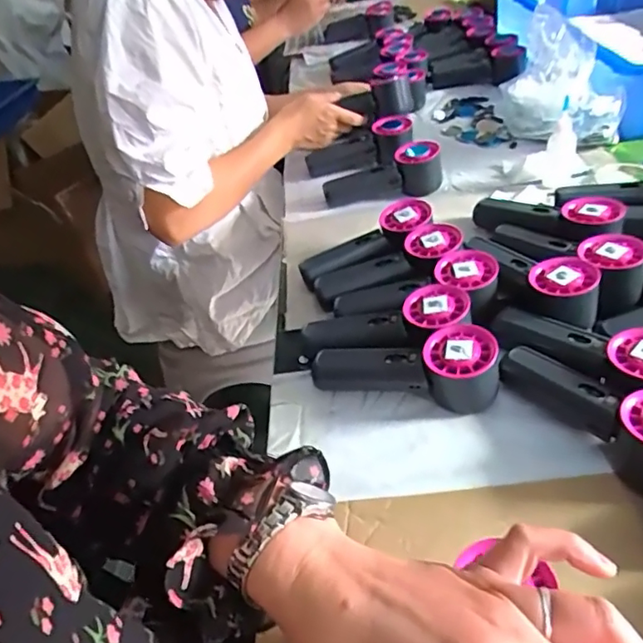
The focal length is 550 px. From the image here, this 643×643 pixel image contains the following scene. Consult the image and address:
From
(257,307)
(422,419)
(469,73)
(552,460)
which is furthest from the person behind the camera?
(469,73)

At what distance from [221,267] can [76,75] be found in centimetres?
30.9

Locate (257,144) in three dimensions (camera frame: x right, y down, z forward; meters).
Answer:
(-0.094, -0.257, 0.794)

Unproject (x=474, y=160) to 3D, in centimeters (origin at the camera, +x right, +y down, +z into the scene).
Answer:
(22.2, -23.2, 78.9)

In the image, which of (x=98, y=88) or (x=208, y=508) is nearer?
(x=208, y=508)

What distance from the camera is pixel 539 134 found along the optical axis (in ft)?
2.46

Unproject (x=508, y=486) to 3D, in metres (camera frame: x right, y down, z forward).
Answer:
(0.137, 0.121, 0.400)

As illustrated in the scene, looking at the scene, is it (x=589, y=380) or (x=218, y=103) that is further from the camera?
(x=218, y=103)

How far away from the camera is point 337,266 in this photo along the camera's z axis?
0.59m

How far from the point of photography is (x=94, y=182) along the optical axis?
1691mm

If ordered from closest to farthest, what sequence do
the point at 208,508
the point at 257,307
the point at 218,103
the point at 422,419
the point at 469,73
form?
the point at 208,508, the point at 422,419, the point at 218,103, the point at 257,307, the point at 469,73

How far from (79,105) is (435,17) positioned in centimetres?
83.5

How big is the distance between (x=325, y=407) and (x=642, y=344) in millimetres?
257

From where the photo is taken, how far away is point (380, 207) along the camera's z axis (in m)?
0.73

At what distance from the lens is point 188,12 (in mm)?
640

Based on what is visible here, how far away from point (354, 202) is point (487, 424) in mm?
391

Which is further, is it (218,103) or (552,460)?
(218,103)

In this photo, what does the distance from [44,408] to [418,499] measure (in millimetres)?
260

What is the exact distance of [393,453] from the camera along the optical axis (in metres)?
0.44

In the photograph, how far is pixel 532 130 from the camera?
753mm

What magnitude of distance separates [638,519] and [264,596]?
263 millimetres

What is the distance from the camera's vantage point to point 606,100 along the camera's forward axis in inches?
27.20

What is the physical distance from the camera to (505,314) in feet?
1.62
